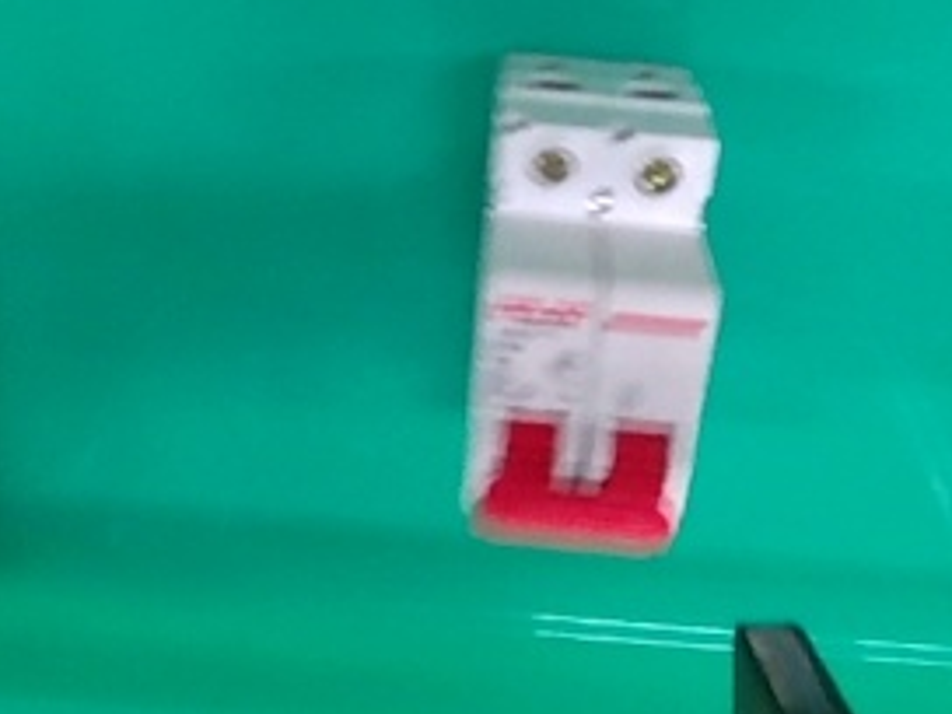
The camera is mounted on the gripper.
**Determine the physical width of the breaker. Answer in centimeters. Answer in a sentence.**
For the breaker, the width is 4 centimetres.

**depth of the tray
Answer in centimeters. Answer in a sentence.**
Relative to the camera, the tray sits at a depth of 27 centimetres.

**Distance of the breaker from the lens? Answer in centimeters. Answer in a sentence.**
Relative to the camera, the breaker sits at a depth of 21 centimetres.

